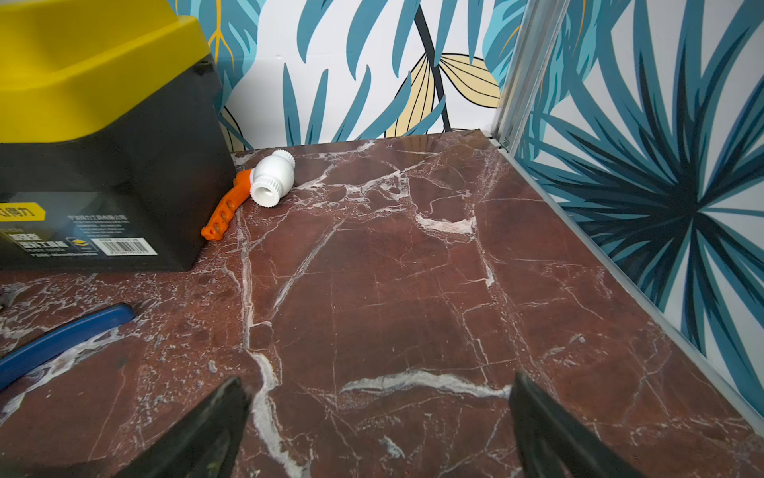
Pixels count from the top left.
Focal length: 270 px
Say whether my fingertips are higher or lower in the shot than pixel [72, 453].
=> higher
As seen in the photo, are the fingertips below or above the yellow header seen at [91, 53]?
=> below
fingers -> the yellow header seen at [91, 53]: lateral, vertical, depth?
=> left by 164 mm, up by 106 mm, forward by 116 mm
